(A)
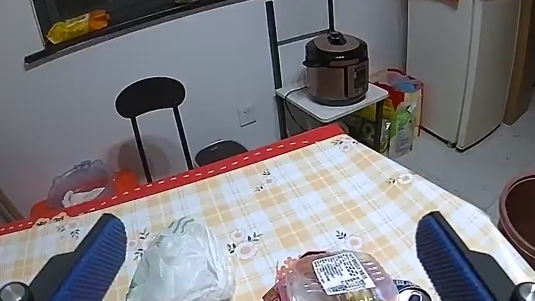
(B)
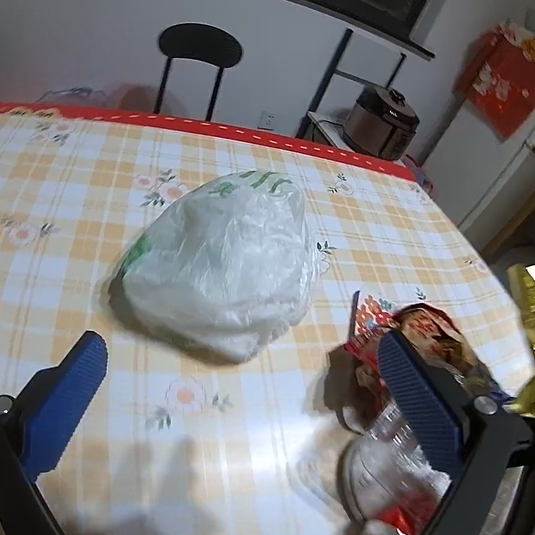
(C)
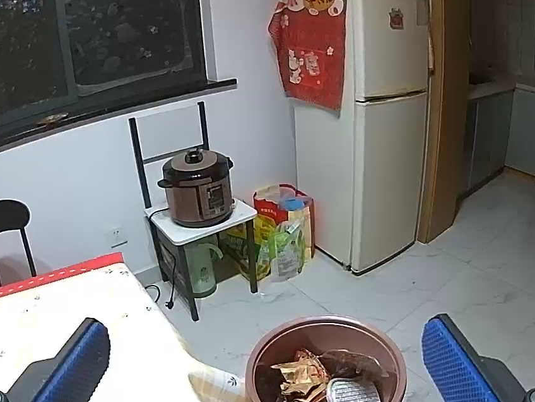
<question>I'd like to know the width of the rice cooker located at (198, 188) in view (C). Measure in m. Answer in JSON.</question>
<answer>{"value_m": 0.27}</answer>
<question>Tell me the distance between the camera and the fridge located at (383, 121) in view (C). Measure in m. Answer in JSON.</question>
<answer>{"value_m": 1.59}</answer>
